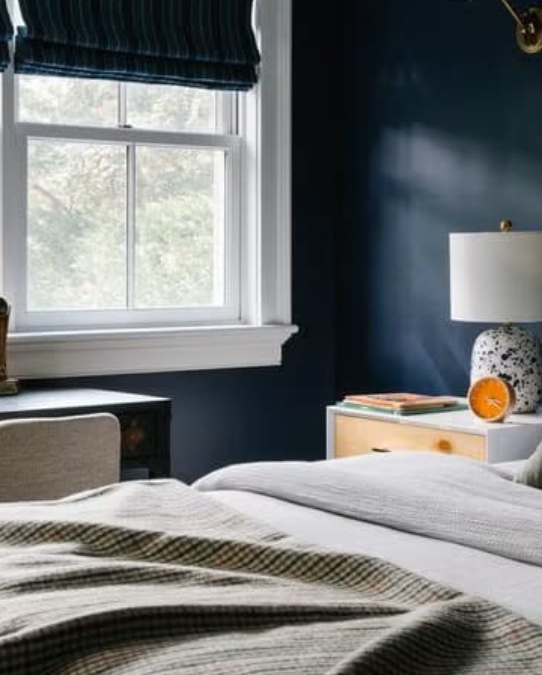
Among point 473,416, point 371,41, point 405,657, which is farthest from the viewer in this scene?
point 371,41

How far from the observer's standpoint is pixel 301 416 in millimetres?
4870

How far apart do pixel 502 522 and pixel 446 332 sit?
246 centimetres

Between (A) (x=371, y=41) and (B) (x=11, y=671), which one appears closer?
(B) (x=11, y=671)

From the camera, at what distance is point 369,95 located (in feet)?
15.5

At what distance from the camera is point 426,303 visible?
4.57 m

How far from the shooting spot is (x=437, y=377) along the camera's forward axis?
4544mm

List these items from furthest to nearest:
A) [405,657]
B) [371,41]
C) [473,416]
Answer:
[371,41], [473,416], [405,657]

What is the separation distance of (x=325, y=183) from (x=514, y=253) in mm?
1151

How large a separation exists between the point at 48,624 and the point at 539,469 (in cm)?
66

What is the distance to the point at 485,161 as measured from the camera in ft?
13.9

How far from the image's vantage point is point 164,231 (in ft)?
14.9

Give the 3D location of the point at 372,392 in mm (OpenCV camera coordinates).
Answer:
(385, 208, 4811)

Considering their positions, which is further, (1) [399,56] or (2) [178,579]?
(1) [399,56]

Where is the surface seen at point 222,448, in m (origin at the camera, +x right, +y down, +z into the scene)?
(-0.18, 0.40, 4.63)

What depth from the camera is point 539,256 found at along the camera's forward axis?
381 centimetres

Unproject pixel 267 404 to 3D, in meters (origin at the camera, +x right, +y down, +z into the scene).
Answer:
(-0.01, 0.25, 4.75)

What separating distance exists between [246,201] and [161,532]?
271 centimetres

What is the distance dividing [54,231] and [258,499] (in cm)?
185

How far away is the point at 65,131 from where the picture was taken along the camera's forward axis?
4.22m

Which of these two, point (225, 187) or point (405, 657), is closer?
point (405, 657)

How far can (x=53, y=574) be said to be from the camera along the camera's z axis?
1.86 m

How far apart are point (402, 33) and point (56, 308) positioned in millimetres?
1606
